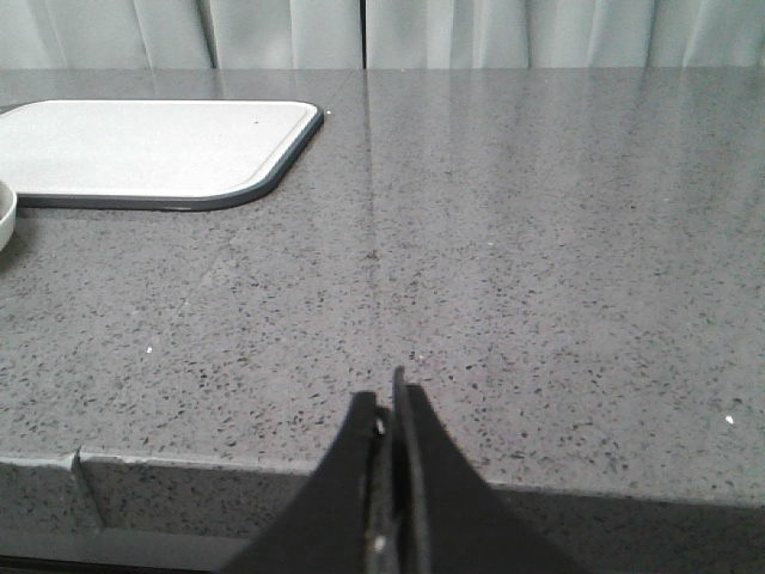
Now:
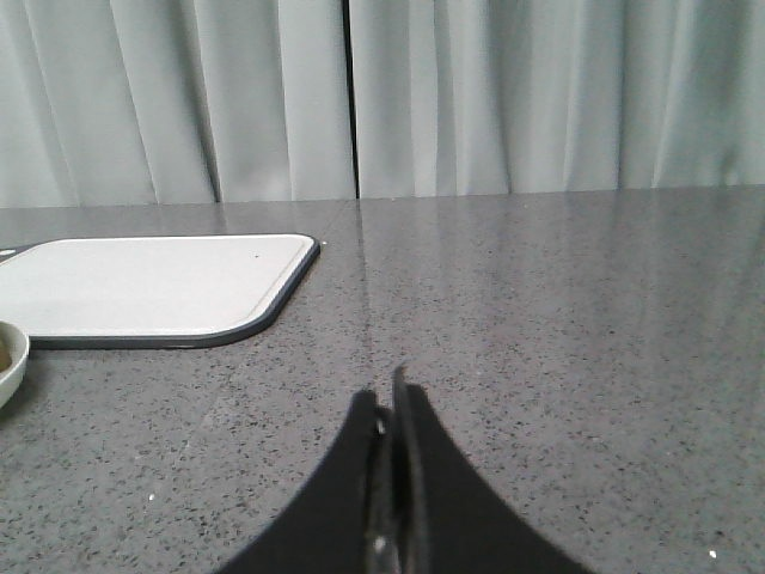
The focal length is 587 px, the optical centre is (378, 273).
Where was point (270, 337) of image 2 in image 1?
[271, 203]
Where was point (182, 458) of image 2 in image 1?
[180, 315]
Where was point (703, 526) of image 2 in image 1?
[721, 394]
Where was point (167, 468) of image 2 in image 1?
[165, 323]
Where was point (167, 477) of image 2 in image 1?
[165, 332]
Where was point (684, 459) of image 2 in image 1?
[703, 330]
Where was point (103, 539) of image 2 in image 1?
[100, 388]
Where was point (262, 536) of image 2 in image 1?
on the gripper
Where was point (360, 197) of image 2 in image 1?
[367, 68]
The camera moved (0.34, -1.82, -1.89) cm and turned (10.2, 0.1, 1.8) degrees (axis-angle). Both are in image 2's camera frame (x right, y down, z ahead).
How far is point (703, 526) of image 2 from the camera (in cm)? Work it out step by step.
Same point in image 1: (721, 394)
Lens distortion: small
Without the rotation = (721, 394) rotated by (-10.2, -0.1, -1.8) degrees = (743, 496)
Shift in x = 743 - 703 = 40 px
Pixels from centre = 743 - 378 = 365 px
Depth = (focal length * move right - pixels from centre * move ahead) / shift = (587 * 0.34 - 365 * (-1.89)) / 40 = (199.58 - (-689.85)) / 40 = 889.43 / 40 = 22.2 cm
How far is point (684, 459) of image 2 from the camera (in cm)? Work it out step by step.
Same point in image 1: (703, 330)
Lens distortion: small
Without the rotation = (703, 330) rotated by (-10.2, -0.1, -1.8) degrees = (716, 428)
Shift in x = 716 - 684 = 32 px
Pixels from centre = 716 - 378 = 338 px
Depth = (focal length * move right - pixels from centre * move ahead) / shift = (587 * 0.34 - 338 * (-1.89)) / 32 = (199.58 - (-638.82)) / 32 = 838.4 / 32 = 26.2 cm
